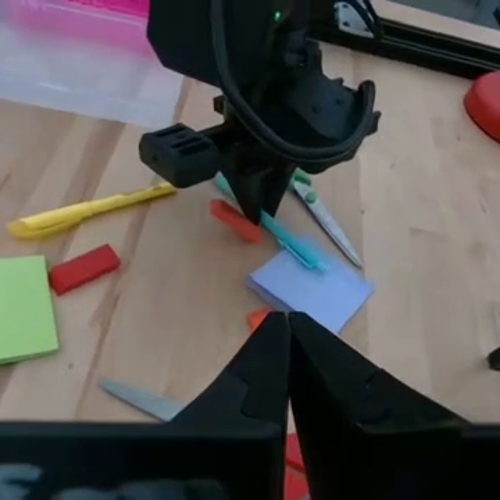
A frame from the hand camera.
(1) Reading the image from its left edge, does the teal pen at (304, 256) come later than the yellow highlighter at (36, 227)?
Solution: yes
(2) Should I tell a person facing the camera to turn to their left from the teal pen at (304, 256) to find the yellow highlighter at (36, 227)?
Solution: no
